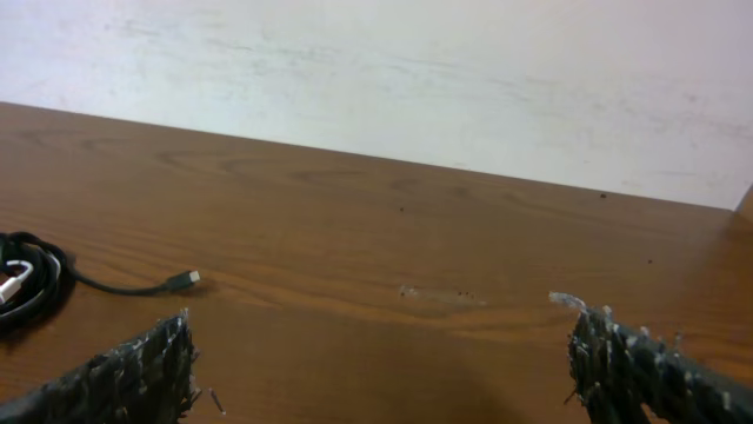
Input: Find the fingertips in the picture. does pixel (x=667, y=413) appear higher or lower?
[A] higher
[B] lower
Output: B
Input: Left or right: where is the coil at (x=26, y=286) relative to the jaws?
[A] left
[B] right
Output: A
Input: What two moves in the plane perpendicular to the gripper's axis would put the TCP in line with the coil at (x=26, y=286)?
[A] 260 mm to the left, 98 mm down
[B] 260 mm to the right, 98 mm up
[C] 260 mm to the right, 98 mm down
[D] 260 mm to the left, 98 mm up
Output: A
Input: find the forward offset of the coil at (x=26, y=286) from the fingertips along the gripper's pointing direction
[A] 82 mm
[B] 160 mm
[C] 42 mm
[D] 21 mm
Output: B
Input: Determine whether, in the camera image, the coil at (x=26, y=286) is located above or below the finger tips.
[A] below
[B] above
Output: B
